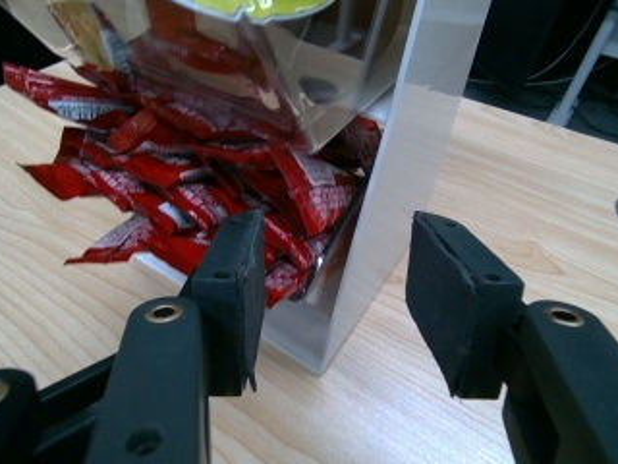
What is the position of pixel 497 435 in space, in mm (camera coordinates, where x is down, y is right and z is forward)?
(93, 86, 191)

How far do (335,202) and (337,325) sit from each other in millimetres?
74

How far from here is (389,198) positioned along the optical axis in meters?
0.174

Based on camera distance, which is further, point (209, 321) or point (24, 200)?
point (24, 200)

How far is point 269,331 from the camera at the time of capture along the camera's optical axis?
0.223 m

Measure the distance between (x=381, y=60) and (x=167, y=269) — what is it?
179mm

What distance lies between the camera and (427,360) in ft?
0.710

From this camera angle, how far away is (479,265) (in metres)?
0.080

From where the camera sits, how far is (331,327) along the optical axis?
7.39 inches

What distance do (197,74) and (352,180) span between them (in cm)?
6.7

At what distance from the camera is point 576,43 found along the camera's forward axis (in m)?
1.575

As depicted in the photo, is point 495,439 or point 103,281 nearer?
point 495,439

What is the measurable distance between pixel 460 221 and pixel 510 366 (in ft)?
0.742

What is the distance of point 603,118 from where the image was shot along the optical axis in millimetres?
1612

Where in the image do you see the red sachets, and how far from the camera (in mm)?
(184,182), 154 mm

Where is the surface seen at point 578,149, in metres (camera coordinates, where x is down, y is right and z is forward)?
(-0.068, 0.223, 0.348)

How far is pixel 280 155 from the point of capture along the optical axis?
0.409 feet

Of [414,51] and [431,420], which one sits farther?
[431,420]
